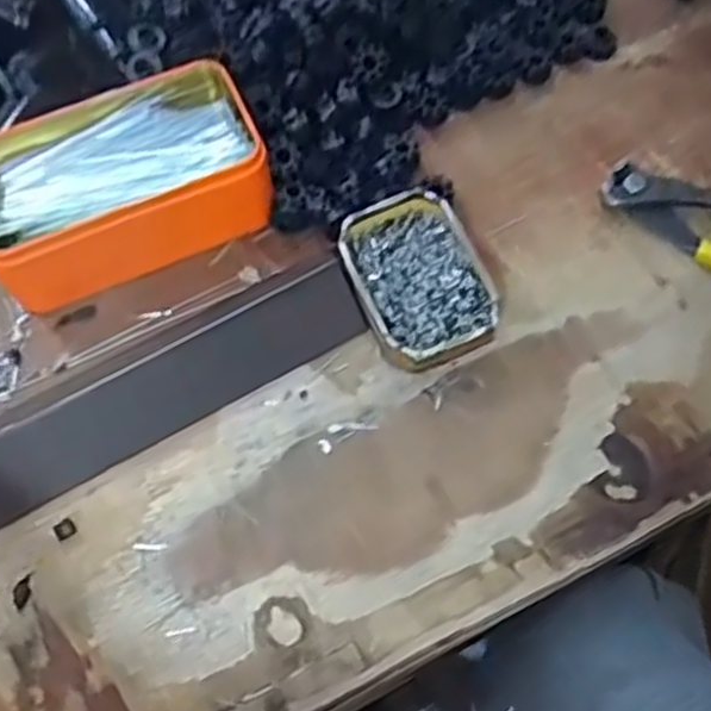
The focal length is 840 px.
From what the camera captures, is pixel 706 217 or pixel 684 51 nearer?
pixel 706 217

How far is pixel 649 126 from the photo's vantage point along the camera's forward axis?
458 millimetres

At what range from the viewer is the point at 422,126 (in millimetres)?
468

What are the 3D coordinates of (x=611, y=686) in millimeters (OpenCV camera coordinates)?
(126, 162, 390)

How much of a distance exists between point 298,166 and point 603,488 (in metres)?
0.226

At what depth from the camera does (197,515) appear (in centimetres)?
38.8

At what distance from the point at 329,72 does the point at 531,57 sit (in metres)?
0.112

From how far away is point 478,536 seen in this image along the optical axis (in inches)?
14.78

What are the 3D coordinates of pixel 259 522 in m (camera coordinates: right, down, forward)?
(-0.044, 0.078, 0.385)

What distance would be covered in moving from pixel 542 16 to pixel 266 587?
0.345 meters

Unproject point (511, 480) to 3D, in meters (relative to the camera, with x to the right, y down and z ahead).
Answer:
(0.074, 0.059, 0.387)

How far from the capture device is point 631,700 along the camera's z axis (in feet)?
1.270

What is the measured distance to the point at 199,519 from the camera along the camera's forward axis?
0.387 m

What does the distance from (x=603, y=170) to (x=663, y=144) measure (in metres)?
0.041

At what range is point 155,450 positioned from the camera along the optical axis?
0.404m

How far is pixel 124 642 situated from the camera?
36.3 centimetres

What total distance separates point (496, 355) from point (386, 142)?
0.134 m

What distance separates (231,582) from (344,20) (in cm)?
29.4

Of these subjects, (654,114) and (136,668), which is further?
(654,114)

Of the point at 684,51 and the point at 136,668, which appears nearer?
the point at 136,668

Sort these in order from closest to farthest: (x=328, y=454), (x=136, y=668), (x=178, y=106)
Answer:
(x=136, y=668)
(x=328, y=454)
(x=178, y=106)

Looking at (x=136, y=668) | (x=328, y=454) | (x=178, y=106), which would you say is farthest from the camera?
(x=178, y=106)

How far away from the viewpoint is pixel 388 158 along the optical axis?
448mm
